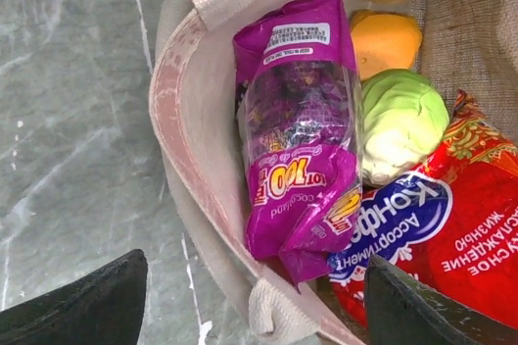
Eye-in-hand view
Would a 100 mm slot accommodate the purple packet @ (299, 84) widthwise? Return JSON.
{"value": true}
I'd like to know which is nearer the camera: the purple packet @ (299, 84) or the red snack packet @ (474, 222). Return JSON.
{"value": "purple packet"}
